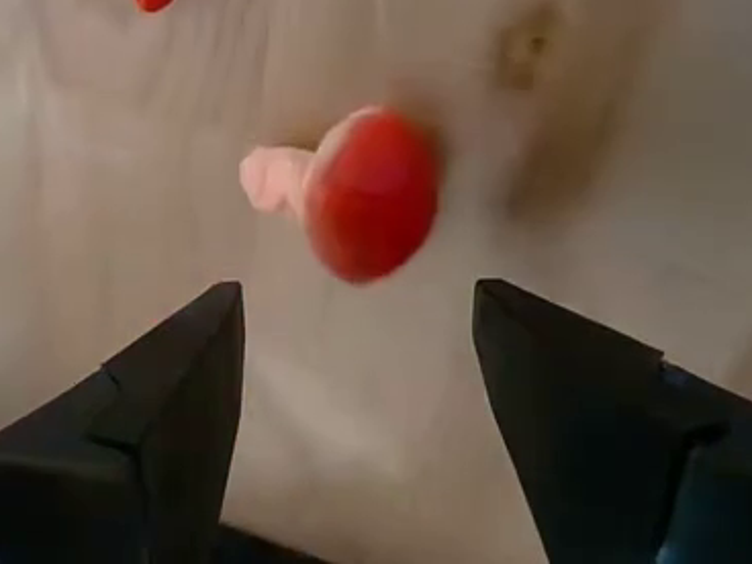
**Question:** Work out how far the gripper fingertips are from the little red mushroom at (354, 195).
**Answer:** About 2.4 centimetres.

